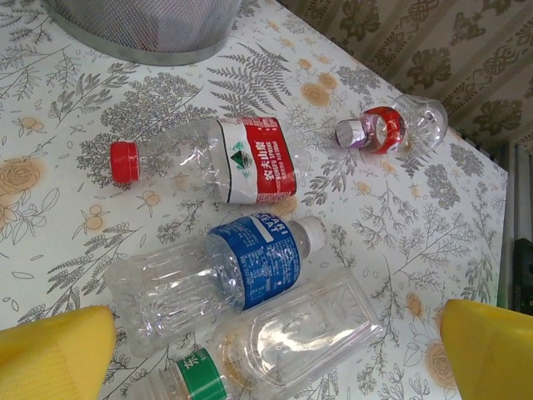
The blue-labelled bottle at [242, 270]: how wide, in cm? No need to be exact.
5

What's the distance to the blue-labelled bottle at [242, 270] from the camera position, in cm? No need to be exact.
21

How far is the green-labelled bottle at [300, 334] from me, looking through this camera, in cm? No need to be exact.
20

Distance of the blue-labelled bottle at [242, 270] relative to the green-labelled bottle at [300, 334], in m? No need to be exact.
0.05

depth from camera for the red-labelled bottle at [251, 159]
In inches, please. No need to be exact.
11

